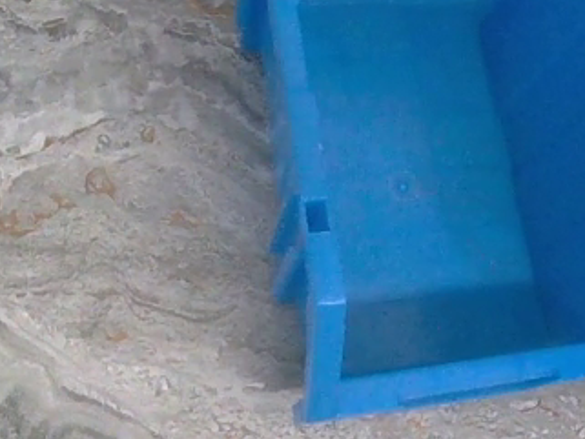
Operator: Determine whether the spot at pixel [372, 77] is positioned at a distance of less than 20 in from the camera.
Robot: yep
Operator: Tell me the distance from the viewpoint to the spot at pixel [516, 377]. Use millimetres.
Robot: 298 mm or so.
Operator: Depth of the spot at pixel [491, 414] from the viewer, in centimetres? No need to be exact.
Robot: Roughly 34 cm from the viewpoint.
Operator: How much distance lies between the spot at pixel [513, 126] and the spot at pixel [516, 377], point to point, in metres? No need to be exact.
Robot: My estimate is 0.15 m.
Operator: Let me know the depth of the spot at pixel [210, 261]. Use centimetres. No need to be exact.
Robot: Close to 35 cm.
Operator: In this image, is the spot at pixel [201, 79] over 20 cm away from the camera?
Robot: yep
